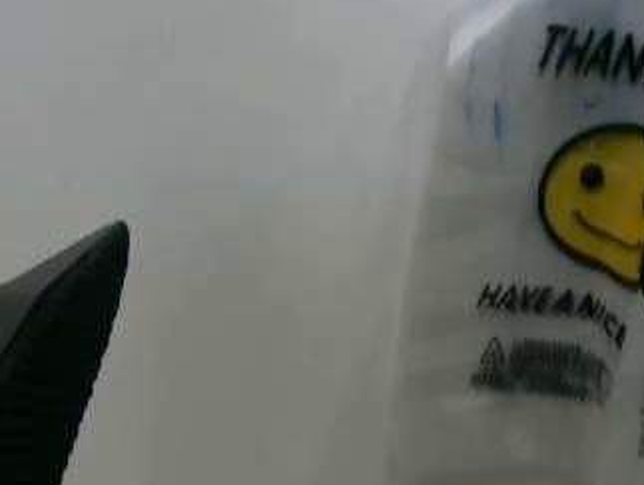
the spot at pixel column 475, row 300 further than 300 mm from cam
Yep.
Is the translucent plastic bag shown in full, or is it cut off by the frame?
The bag is only partly shown, as it is cut off by the right edge of the frame.
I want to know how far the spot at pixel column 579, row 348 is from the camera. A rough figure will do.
523 mm.
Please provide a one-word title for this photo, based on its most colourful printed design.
Smiley
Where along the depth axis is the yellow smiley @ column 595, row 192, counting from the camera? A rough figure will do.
496 mm.
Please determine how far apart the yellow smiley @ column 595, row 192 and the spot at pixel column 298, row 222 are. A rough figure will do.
229 mm.
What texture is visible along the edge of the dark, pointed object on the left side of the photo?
Its edge has a series of fine ridges.
